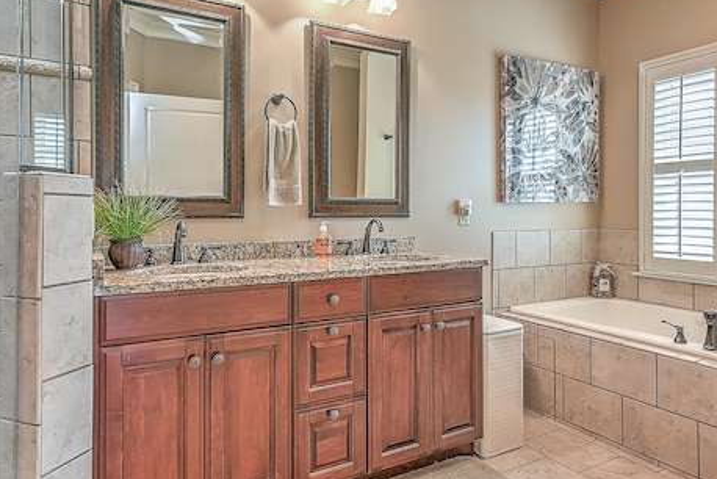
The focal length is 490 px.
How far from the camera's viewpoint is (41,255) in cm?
129

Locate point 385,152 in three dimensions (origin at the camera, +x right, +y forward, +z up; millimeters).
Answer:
(148, 2702, 481)

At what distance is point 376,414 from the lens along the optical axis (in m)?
2.07

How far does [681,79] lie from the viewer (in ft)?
10.2

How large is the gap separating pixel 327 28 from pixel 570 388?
2.35m

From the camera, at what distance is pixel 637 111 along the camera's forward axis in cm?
340

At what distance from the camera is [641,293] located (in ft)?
11.3

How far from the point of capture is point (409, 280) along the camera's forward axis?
7.07ft

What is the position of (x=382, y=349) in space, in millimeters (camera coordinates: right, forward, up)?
(99, 2085, -458)

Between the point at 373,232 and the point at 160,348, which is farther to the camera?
the point at 373,232

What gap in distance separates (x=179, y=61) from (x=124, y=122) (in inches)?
14.7

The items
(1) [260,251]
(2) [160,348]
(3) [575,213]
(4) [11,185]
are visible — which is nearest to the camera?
(4) [11,185]

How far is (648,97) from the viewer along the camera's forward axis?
3.32m

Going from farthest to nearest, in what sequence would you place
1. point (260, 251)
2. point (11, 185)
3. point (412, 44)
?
point (412, 44)
point (260, 251)
point (11, 185)

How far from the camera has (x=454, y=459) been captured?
2.41 m

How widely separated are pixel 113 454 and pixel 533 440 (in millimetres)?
2035

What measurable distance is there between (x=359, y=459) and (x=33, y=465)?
116cm

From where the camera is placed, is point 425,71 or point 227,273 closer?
point 227,273

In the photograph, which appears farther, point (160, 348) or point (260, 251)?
point (260, 251)

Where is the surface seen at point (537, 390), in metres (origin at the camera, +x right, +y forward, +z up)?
(1.06, 3.01, -0.89)

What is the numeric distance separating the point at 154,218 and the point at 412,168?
147 centimetres

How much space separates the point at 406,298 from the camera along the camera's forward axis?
2.15 metres

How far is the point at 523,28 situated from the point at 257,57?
74.3 inches
